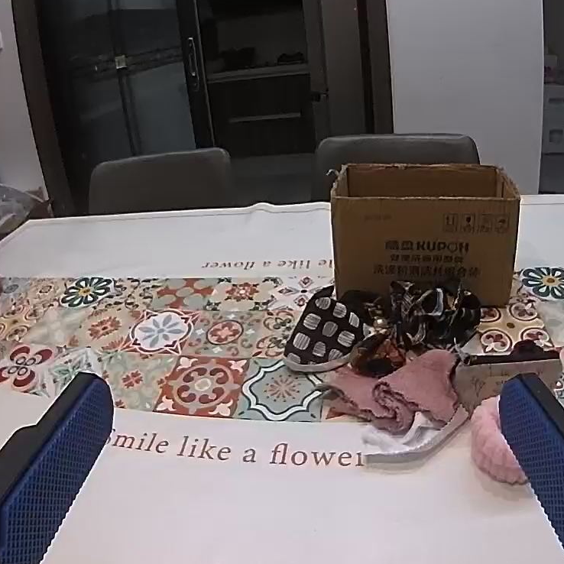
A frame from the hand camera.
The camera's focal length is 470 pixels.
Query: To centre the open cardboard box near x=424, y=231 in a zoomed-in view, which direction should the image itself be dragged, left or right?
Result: left
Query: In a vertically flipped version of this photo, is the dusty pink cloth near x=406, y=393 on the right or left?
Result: right
